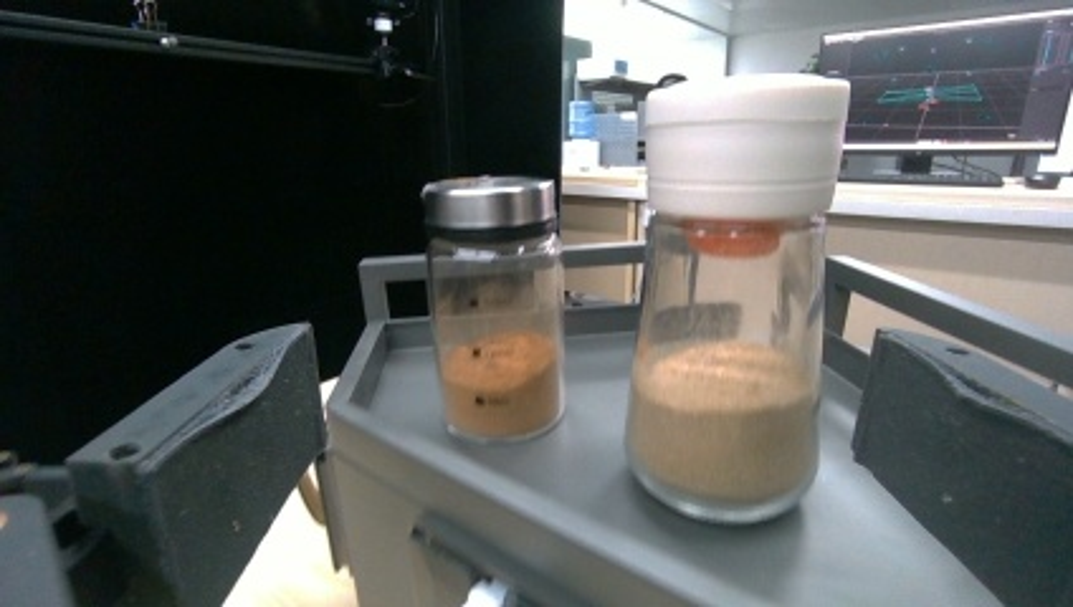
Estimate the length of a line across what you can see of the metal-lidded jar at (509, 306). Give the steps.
Actual size ~ 5.2 cm
Opposite edges: (431, 311), (563, 304)
Size in the image = sqrt((563 - 431)**2 + (311 - 304)**2) = 132 px
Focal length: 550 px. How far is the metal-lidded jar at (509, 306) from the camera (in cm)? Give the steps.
Depth = focal length * actual size / size in the image = 550 * 5.2 / 132 = 21.7 cm
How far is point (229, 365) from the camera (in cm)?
7.8
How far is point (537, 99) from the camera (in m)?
1.33
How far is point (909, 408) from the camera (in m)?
0.08
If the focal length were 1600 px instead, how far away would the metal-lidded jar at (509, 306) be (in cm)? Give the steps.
Depth = focal length * actual size / size in the image = 1600 * 5.2 / 132 = 63.0 cm
